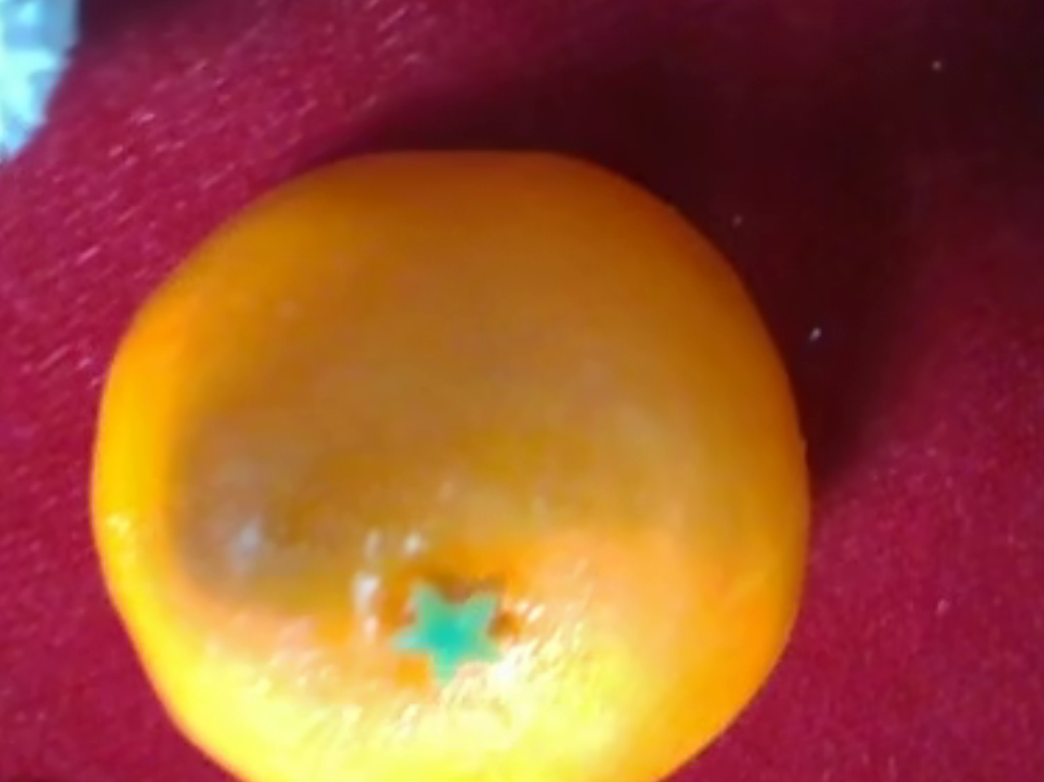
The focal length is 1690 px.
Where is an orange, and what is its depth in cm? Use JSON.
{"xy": [449, 496], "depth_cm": 15.6}
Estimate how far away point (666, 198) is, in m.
0.200
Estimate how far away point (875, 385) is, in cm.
21.1
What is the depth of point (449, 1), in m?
0.191
